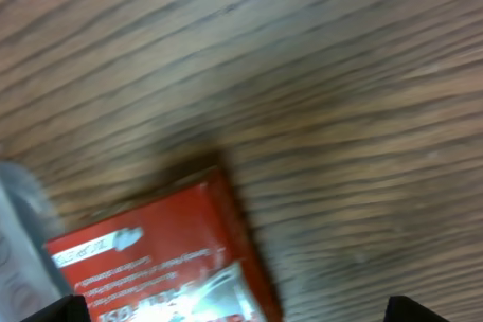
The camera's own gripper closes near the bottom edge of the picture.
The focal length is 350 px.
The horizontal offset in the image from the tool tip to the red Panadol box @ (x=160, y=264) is 2.8 centimeters to the left.
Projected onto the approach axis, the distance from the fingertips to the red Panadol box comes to 3.8 centimeters.
